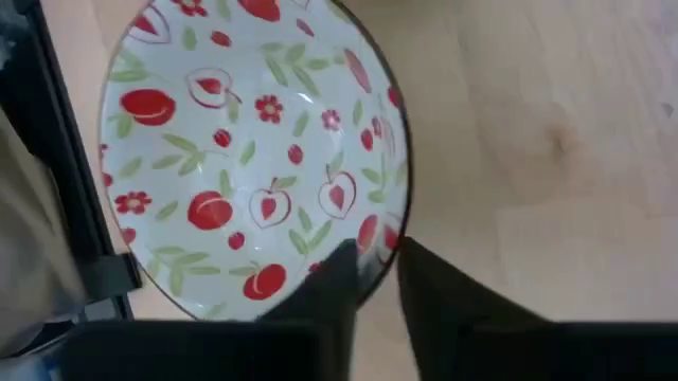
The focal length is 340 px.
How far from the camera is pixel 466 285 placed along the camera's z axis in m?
0.071

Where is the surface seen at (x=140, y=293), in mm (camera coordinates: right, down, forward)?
(-141, 70, 237)

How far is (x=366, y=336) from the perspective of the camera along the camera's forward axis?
0.170 metres

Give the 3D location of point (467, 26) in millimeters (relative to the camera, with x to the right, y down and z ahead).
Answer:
(49, -64, 131)

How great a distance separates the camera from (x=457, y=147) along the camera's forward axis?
13.9 cm

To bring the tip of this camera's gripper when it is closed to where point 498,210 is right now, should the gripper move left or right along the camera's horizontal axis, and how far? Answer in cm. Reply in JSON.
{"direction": "right", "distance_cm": 5.3}

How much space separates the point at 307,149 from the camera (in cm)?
15.0

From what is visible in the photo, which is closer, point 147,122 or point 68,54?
point 147,122

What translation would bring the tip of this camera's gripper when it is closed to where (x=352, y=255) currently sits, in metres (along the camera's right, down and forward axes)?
(-0.008, -0.002, -0.021)

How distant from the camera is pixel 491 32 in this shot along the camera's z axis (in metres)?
0.128

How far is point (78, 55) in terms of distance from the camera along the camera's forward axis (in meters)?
0.234

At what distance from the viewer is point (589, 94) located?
0.386 feet

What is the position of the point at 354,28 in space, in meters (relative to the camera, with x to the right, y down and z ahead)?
(0.004, -0.048, 0.099)

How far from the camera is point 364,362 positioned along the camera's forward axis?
17.3 cm

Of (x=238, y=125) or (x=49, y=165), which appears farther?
(x=49, y=165)

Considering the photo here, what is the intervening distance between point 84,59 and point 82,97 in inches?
1.04

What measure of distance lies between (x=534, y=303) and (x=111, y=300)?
0.896 feet

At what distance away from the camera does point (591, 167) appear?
12.1cm

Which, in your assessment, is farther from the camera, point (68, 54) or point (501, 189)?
point (68, 54)

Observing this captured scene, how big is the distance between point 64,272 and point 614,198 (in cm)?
33.8

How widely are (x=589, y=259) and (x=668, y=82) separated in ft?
0.211

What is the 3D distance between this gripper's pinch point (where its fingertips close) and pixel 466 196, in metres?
0.055

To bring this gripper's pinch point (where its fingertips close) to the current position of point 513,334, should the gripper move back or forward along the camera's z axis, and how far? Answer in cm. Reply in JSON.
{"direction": "back", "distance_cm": 6.5}

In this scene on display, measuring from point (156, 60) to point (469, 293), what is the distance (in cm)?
14.0

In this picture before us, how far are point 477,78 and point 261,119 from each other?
93 mm
